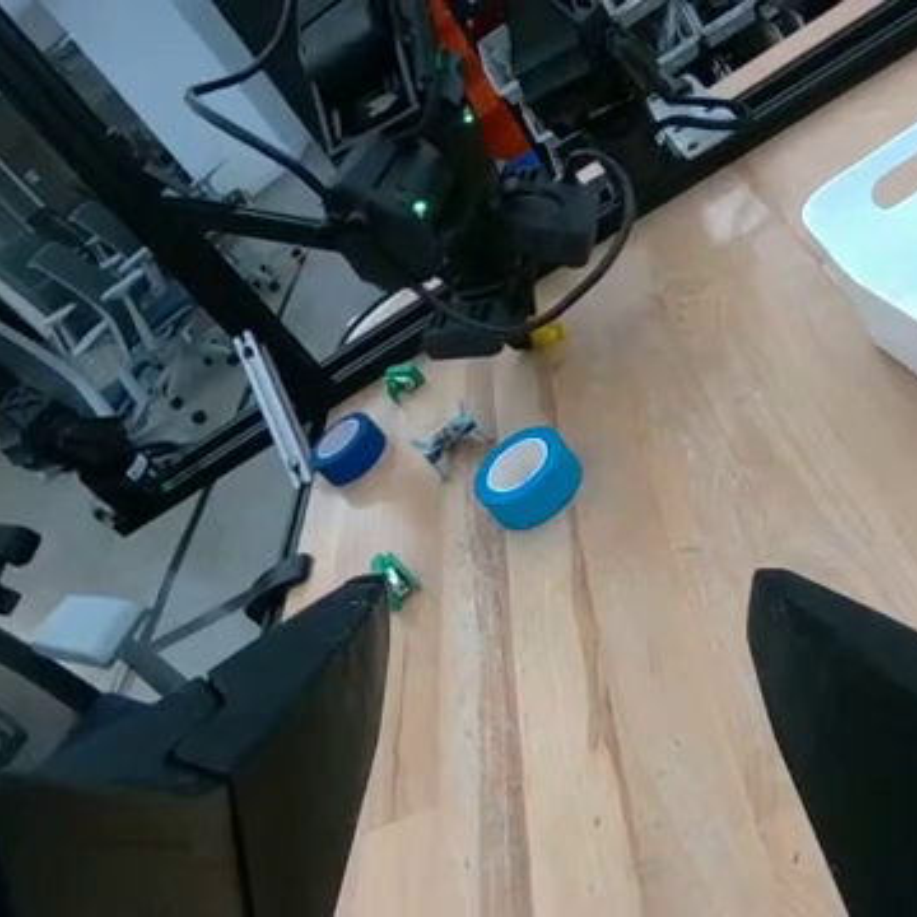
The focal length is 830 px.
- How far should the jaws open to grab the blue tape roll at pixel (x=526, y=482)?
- approx. 6cm
